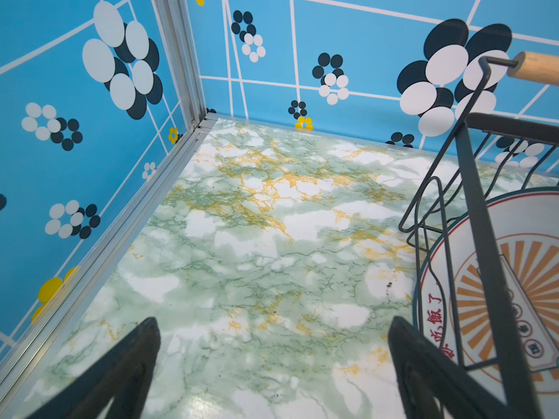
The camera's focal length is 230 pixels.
What side-to-side motion aligns the claw with the outermost large plate seen at (540, 289)?
[A] 217 millimetres to the right
[B] 217 millimetres to the left
[A]
How far to go forward till I'm level with the outermost large plate seen at (540, 289)?
[A] 73 millimetres
[B] 103 millimetres
[A]
